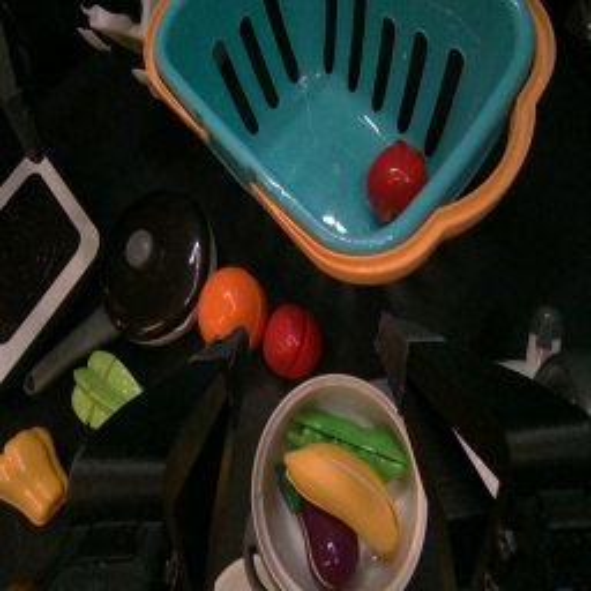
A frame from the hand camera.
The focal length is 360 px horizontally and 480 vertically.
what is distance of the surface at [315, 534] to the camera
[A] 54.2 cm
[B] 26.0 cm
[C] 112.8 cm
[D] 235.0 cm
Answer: B
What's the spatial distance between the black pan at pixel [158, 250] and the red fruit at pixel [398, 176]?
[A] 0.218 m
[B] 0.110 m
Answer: A
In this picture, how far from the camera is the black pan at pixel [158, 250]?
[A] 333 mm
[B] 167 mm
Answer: A
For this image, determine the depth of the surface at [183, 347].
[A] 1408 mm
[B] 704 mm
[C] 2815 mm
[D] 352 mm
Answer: D
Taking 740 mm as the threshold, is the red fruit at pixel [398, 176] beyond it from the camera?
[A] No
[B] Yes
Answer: A
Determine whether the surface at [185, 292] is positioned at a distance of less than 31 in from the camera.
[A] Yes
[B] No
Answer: A
